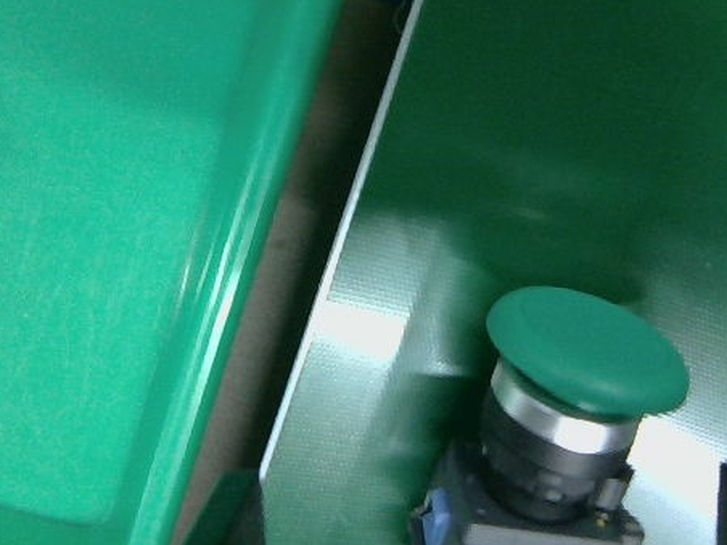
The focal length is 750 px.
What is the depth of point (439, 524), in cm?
15.0
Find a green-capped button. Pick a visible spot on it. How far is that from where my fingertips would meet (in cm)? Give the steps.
Where the fingertips would meet: pixel (484, 483), depth ≈ 16.0 cm
Green-capped button: pixel (584, 349), depth ≈ 14.1 cm
Forward = object depth − fingertip depth = 14.1 − 16.0 = -1.9 cm
Right of the fingertips ≈ 1.7 cm
Down from the fingertips ≈ -3.2 cm
Total distance = √(forward² + right² + down²) = √((-1.9)² + 1.7² + (-3.2)²) = 4.1 cm
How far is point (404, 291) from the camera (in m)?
0.156
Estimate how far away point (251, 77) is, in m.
0.195
